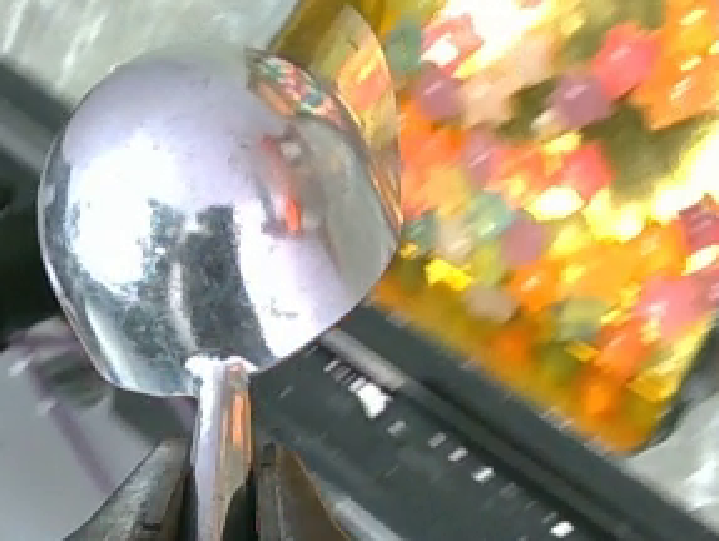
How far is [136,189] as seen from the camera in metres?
0.14

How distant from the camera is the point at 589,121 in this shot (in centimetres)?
33.9

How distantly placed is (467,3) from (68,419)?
1.249 feet

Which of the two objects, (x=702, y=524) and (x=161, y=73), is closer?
(x=161, y=73)

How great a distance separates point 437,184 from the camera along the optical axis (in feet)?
1.25

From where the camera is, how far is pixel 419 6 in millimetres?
367

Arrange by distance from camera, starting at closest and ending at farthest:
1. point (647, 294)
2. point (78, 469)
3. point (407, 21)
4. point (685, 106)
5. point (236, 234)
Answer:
point (236, 234) < point (685, 106) < point (647, 294) < point (407, 21) < point (78, 469)

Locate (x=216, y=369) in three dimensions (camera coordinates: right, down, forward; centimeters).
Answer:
(-2.0, 1.4, 13.9)

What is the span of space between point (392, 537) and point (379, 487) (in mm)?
25

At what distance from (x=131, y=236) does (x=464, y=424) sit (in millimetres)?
300

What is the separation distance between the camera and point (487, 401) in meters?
0.41

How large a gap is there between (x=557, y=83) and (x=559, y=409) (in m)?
0.11

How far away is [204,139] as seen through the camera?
0.452 ft

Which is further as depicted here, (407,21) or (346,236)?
(407,21)

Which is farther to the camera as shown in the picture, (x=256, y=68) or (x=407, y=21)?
(x=407, y=21)

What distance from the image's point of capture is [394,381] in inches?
17.15

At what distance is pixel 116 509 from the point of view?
0.359 feet

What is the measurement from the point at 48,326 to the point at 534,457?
0.32 metres

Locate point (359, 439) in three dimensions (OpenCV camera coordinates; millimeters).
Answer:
(0, 78, 453)

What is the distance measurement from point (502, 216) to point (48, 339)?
1.099 feet

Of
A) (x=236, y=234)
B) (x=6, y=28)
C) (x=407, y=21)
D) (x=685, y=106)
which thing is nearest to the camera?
(x=236, y=234)

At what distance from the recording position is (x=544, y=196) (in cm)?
35.5

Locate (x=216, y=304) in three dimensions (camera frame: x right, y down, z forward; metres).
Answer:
(-0.020, 0.005, 0.138)
